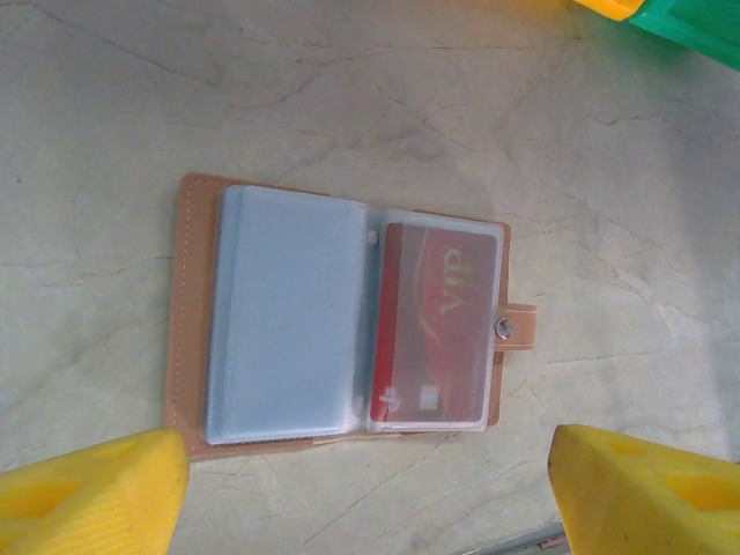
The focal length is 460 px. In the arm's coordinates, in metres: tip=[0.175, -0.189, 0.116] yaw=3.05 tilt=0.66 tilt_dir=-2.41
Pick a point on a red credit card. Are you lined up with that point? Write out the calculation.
Red credit card: pixel (435, 318)
Going straight down, the gripper lands at: (256, 376)
Offset right in the image ~ 0.079 m
Offset up in the image ~ 0.019 m
Image right, in the arm's axes = (cos(yaw), sin(yaw)) = (cos(3.05), sin(3.05)) = (-0.996, 0.091)
Image up, in the arm's axes = (-sin(yaw), cos(yaw)) = (-0.091, -0.996)
Move = offset right * image right + offset up * image up = 0.079 * (-0.996, 0.091) + 0.019 * (-0.091, -0.996) = (-0.080, -0.012) m
Target = tip + move = (0.175, -0.189) + (-0.080, -0.012) = (0.095, -0.201) m
Distance to move = sqrt((-0.080)**2 + (-0.012)**2) = 0.081 m
Lined up (within 0.02 m)? 0.081 >= 0.02, so no
